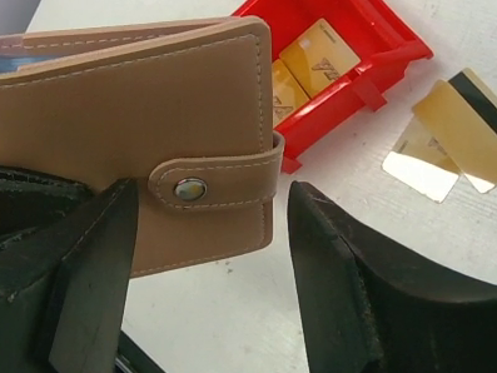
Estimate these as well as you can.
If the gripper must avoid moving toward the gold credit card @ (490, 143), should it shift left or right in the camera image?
Left
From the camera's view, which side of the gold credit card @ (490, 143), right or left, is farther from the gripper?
Right
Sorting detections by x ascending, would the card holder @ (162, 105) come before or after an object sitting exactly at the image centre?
Before
